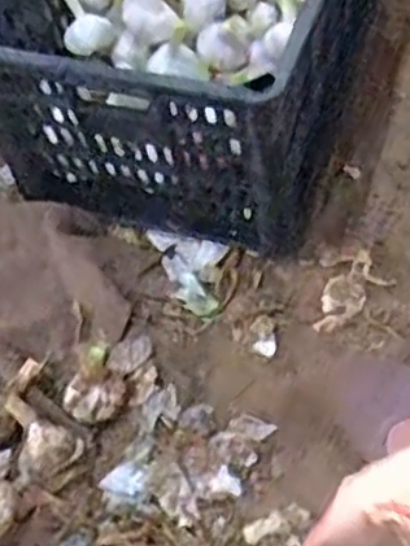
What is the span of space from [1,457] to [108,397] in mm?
105

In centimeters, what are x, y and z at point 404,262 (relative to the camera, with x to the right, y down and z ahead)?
(19.9, -1.0, 78.9)

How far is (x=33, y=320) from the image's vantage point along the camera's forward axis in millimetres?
778

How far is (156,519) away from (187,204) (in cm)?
29.5

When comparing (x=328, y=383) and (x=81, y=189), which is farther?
(x=81, y=189)

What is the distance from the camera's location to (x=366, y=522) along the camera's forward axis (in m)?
0.339

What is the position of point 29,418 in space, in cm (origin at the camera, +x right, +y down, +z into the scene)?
(-14.7, 12.2, 69.7)

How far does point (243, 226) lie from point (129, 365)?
0.566 feet

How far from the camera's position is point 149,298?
79.8 centimetres

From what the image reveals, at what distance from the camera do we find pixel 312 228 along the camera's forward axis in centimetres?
78.6

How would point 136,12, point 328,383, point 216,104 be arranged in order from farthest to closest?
point 136,12, point 328,383, point 216,104

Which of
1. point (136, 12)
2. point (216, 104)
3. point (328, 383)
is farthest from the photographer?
point (136, 12)

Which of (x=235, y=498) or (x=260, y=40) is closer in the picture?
(x=235, y=498)

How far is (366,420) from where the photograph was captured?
26.90 inches

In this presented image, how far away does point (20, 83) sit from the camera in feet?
2.334

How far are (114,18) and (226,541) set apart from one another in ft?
1.721

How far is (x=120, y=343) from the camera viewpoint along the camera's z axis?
783 mm

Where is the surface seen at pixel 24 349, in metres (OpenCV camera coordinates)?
(-0.166, 0.070, 0.766)

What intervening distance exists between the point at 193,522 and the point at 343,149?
0.386m

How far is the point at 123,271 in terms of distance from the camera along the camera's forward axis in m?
0.809

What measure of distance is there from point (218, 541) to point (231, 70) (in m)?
0.442

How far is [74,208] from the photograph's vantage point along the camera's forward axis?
2.773ft

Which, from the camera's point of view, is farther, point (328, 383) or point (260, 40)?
point (260, 40)
